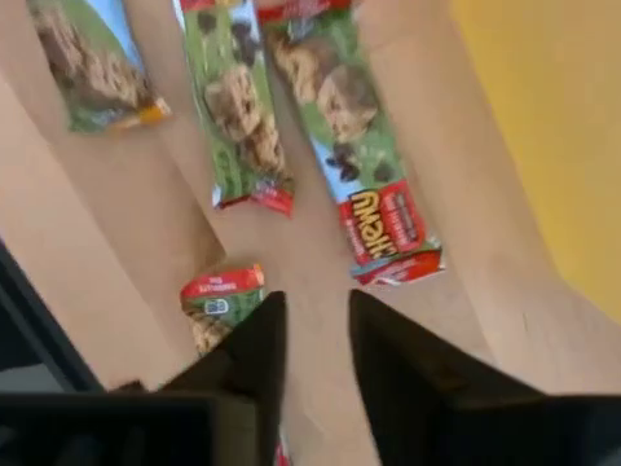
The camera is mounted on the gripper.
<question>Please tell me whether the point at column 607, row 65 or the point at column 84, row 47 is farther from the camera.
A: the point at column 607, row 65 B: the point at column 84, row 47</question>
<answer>A</answer>
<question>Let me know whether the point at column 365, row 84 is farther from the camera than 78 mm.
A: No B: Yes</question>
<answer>B</answer>
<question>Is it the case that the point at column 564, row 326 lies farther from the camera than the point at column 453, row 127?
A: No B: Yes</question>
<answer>B</answer>
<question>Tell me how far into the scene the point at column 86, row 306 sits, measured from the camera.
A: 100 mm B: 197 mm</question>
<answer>B</answer>
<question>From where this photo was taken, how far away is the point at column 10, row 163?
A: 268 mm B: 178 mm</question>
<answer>B</answer>
